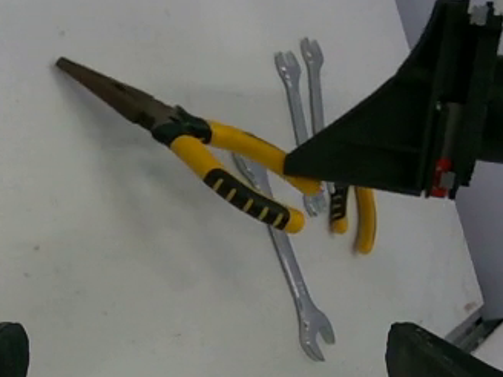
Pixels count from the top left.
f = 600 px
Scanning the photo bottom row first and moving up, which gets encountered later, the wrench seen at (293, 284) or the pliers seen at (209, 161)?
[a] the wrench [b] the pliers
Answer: b
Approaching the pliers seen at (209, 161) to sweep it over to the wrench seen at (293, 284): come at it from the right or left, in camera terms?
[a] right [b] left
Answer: b
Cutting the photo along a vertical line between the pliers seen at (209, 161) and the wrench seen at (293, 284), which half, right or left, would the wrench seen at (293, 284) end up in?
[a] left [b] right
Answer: b
